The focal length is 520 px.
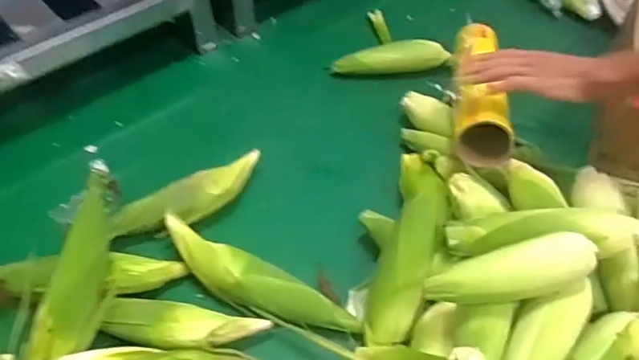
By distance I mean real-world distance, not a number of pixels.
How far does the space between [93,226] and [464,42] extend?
29.15 inches

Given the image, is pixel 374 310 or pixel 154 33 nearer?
pixel 374 310

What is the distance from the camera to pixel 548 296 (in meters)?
0.60

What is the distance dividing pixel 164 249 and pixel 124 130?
1.043ft

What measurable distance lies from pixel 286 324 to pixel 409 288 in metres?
0.18

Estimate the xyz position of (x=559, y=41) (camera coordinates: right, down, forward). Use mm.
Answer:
(593, -342, 1290)

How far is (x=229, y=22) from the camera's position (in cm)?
119.9

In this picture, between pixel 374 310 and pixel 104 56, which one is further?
pixel 104 56

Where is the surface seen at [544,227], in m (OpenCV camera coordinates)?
(0.289, 0.061, 0.670)

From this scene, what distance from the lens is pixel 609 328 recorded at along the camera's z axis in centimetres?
64.1

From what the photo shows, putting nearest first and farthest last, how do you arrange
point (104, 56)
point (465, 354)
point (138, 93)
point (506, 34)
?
point (465, 354) → point (138, 93) → point (104, 56) → point (506, 34)

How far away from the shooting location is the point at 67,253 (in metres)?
0.70

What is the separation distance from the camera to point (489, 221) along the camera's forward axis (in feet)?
2.31

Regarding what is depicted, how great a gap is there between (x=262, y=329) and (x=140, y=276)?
0.650 ft

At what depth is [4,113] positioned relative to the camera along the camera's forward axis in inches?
42.66

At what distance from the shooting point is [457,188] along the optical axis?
79.2 cm

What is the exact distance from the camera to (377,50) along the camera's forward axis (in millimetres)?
1113

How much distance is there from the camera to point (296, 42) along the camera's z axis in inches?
48.01

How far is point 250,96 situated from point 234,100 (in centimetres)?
3.5

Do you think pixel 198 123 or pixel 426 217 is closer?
pixel 426 217

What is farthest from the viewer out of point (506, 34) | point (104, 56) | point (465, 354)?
point (506, 34)

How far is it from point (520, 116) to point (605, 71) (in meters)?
0.47

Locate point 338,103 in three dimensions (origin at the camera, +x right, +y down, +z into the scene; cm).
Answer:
(3.9, -16.0, 109.2)
